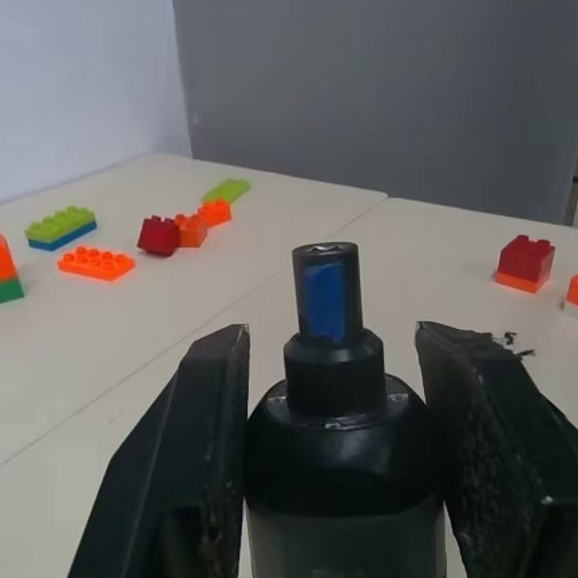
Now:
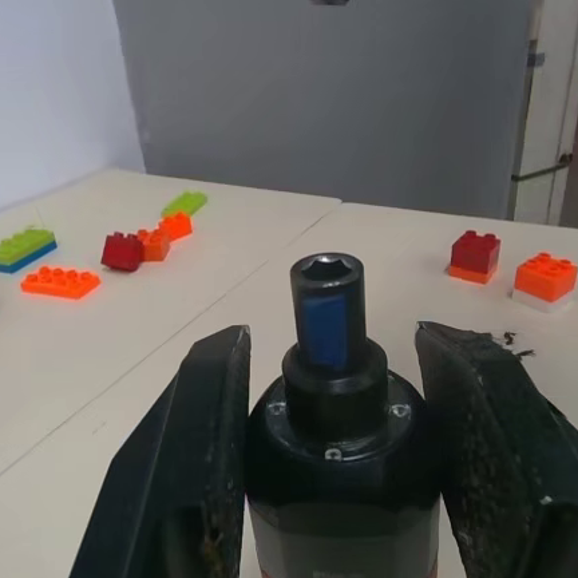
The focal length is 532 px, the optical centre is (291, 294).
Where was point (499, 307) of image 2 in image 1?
[548, 319]
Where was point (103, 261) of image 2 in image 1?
[139, 244]
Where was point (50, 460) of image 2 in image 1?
[63, 446]
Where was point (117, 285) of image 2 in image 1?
[151, 269]
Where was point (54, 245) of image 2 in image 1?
[93, 225]
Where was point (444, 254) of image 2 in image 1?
[492, 259]
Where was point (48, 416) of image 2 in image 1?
[68, 400]
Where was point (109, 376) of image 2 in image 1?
[131, 363]
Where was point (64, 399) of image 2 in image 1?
[85, 383]
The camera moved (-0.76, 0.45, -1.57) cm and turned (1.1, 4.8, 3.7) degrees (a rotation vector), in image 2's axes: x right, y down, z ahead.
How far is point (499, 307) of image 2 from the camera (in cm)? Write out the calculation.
Match in image 1: (548, 319)
Lens distortion: small
Corrected for the turn = (548, 319) rotated by (-1.1, -4.8, -3.7) degrees = (497, 314)
Disparity in y = 314 - 307 = 7 px, too small to triangulate
Depth ~ 37.5 cm
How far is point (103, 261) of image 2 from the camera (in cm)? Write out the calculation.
Match in image 1: (139, 244)
Lens distortion: small
Corrected for the turn = (139, 244) rotated by (-1.1, -4.8, -3.7) degrees = (87, 265)
Disparity in x = 87 - 103 = -16 px
Pixels from centre = 87 - 291 = -204 px
Depth = (focal length * move right - pixels from centre * move ahead) / disparity = (532 * (-0.76) - (-204) * (-1.57)) / (-16) = (-404.32 - 320.28) / (-16) = -724.6 / (-16) = 45.3 cm
